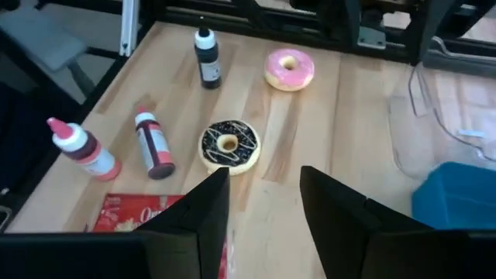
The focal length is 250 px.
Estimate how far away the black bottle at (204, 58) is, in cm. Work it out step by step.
Real size ≈ 3.0 cm
Edge pixels: (197, 60), (218, 56)
Apparent size = √((218 - 197)² + (60 - 56)²) = 21 px
Distance = focal length · real size / apparent size = 250 · 3.0 / 21 = 35.7 cm
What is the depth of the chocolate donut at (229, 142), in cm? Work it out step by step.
Real size ≈ 8.0 cm
Edge pixels: (198, 147), (260, 147)
Apparent size = 260 - 198 = 62 px
Distance = focal length · real size / apparent size = 250 · 8.0 / 62 = 32.3 cm
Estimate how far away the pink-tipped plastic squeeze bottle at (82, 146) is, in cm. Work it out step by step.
Real size ≈ 3.1 cm
Edge pixels: (73, 159), (92, 135)
Apparent size = √((92 - 73)² + (159 - 135)²) = 31 px
Distance = focal length · real size / apparent size = 250 · 3.1 / 31 = 25.0 cm
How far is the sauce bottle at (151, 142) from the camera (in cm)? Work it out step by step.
Real size ≈ 3.2 cm
Edge pixels: (140, 146), (164, 138)
Apparent size = √((164 - 140)² + (146 - 138)²) = 25 px
Distance = focal length · real size / apparent size = 250 · 3.2 / 25 = 32.0 cm
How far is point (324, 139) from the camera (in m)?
0.370
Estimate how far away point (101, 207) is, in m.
0.313
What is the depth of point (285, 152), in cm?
35.8
